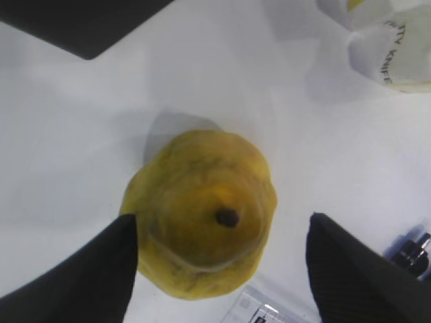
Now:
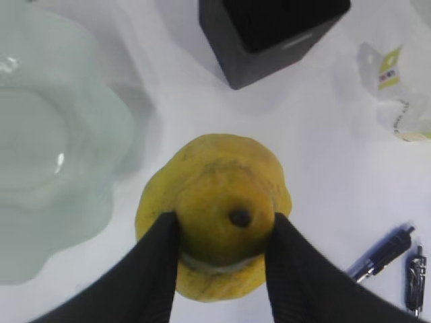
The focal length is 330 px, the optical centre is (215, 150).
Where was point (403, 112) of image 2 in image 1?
[397, 44]
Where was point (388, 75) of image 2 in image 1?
out of view
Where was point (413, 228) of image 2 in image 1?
[427, 236]
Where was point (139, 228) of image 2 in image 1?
moved
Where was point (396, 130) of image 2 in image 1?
[387, 78]
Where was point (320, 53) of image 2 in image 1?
out of view
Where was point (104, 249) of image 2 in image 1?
out of view
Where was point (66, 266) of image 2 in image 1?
out of view
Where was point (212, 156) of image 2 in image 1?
moved
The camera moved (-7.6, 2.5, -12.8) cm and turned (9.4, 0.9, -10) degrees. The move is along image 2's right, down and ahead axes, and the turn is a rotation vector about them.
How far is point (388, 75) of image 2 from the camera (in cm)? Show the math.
In image 1: out of view, so can't triangulate
Depth by eye ≈ 28.6 cm
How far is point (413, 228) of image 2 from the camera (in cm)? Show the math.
In image 1: (427, 236)
Lens distortion: small
Corrected for the turn = (427, 236) rotated by (-9.4, -0.9, 10) degrees = (410, 334)
Shift in y = 334 − 228 = 106 px
Pixels from centre = 334 − 150 = 184 px
Depth = (focal length × move down − pixels from centre × move ahead) / shift = (330 × 2.5 − 184 × (-12.8)) / 106 = (825 − (-2355.2)) / 106 = 3180.2 / 106 = 30.0 cm
